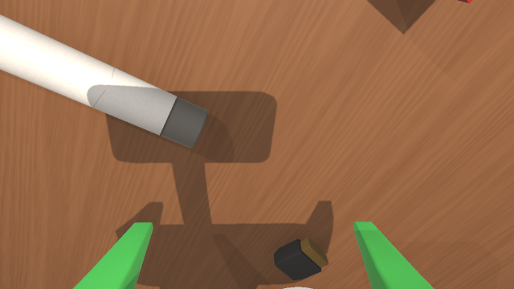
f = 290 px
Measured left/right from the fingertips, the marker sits 2 inches to the left.
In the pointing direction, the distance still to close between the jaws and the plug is 1 inch.
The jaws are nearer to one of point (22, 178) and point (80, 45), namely point (80, 45).
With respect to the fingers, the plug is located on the right.
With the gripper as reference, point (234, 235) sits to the left.
